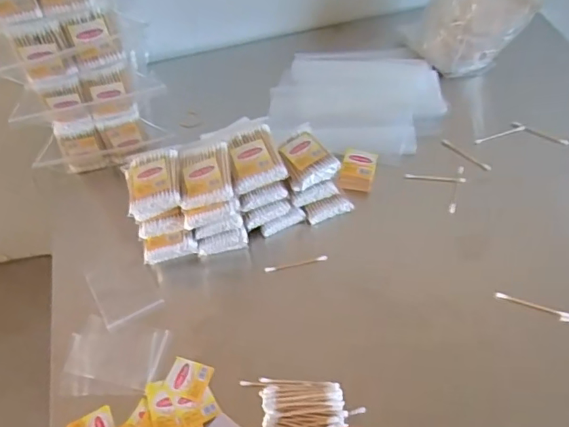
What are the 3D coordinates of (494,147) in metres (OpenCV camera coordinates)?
(0.265, -0.084, 0.675)

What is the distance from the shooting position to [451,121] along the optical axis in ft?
2.62

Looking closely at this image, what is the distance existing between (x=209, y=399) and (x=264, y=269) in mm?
155

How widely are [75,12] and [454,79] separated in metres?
0.53

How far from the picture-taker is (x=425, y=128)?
68.9 cm

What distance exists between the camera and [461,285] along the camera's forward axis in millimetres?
576

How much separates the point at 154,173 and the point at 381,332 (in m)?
0.29

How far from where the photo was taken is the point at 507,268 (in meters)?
0.59

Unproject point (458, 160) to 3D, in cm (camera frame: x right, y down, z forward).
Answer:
(21.9, -6.7, 67.1)

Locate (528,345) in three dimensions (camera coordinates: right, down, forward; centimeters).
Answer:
(24.4, 13.3, 53.9)

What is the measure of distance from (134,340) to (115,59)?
31.5cm

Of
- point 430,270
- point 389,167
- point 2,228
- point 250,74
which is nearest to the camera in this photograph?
point 430,270

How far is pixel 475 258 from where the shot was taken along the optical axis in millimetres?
599

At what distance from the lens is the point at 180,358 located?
535 mm

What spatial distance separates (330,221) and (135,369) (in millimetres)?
276

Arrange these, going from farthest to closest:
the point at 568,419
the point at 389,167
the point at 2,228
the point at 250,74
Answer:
the point at 2,228
the point at 250,74
the point at 389,167
the point at 568,419

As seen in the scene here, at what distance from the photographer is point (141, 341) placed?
546 mm

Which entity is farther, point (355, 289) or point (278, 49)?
point (278, 49)

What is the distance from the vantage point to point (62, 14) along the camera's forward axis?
517 millimetres

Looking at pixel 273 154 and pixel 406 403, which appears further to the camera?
pixel 273 154

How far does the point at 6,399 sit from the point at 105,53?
2.476ft

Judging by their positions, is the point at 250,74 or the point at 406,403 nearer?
the point at 406,403

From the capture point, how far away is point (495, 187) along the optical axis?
65.0 centimetres
